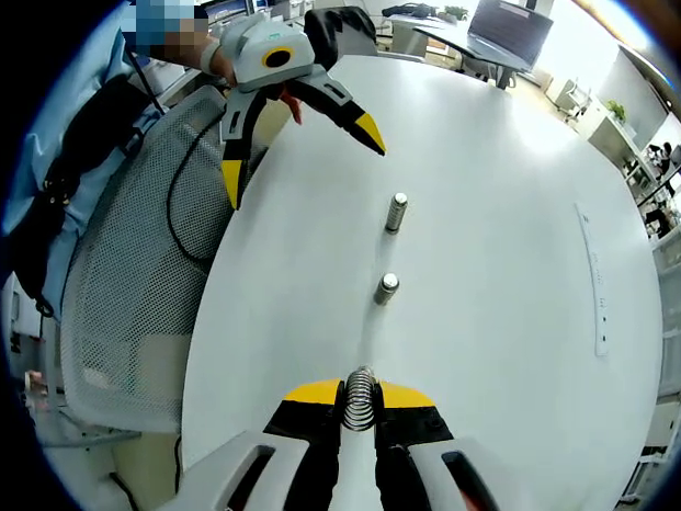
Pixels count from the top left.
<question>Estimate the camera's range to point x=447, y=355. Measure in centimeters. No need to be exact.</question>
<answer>20cm</answer>
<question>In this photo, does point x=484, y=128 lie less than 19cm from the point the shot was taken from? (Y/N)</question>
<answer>N</answer>
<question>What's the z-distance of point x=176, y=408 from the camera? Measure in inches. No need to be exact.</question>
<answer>7in</answer>
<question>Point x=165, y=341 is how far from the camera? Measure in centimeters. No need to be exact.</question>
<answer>20cm</answer>
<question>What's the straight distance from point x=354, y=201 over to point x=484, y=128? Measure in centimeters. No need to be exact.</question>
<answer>33cm</answer>
